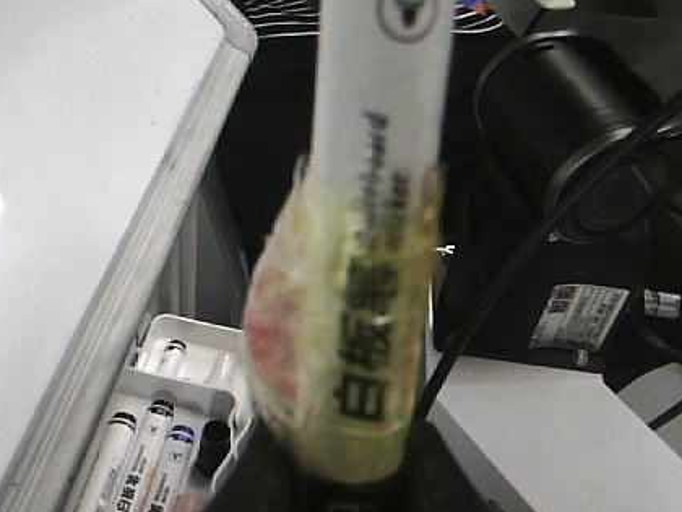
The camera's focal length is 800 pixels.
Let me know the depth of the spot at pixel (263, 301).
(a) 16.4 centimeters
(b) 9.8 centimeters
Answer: (b)
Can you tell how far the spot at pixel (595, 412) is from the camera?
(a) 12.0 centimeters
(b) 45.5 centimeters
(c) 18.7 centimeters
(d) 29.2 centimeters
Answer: (b)
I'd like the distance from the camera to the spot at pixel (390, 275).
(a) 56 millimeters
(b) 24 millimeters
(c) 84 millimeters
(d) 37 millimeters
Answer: (c)
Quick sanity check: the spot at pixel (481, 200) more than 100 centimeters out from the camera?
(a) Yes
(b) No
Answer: (b)
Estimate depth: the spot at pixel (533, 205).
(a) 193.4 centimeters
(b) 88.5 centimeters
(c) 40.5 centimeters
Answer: (c)
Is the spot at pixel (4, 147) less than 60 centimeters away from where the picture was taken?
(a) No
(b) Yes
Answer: (b)
